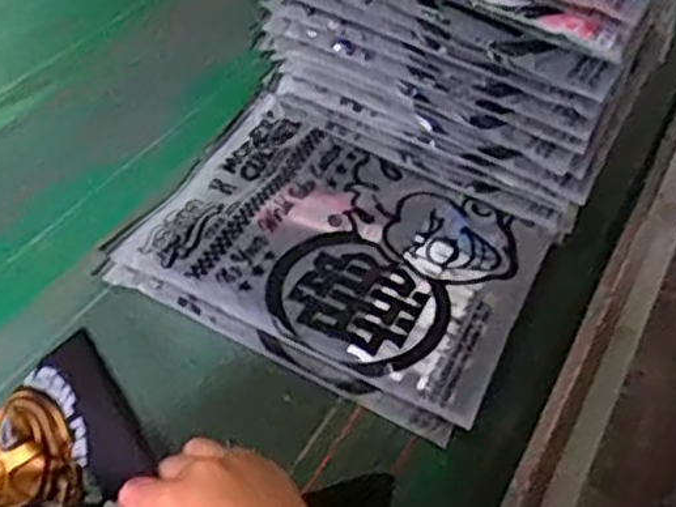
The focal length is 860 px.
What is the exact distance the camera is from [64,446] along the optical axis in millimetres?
539

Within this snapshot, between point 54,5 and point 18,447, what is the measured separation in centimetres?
67.2

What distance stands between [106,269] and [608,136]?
44.0 cm

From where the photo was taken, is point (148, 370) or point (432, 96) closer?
point (148, 370)

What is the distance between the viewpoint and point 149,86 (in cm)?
90.1

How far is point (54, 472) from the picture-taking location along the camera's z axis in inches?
20.93

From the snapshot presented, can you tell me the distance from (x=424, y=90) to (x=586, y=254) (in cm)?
23.2

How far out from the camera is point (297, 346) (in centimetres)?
65.6

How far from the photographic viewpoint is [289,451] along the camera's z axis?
63.9 centimetres

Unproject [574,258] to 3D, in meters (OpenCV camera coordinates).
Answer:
(0.225, 0.004, 0.814)

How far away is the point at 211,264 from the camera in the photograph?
68.2 centimetres

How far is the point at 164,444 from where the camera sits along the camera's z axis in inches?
24.95

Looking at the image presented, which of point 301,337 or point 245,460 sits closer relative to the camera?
point 245,460

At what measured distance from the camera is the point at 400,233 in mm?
736

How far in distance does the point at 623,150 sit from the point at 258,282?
357mm

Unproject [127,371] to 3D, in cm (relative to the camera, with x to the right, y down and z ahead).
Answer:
(-16.3, 9.1, 66.1)

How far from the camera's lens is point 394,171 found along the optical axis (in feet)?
2.646

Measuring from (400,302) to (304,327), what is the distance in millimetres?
83

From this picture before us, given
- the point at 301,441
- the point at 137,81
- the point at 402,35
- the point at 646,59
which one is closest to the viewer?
the point at 301,441

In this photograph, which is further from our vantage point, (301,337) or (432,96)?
(432,96)

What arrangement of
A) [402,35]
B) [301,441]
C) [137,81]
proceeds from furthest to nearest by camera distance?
[137,81]
[402,35]
[301,441]

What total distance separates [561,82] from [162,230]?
1.112ft

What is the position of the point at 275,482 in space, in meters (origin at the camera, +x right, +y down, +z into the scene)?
(-0.034, 0.126, 0.470)
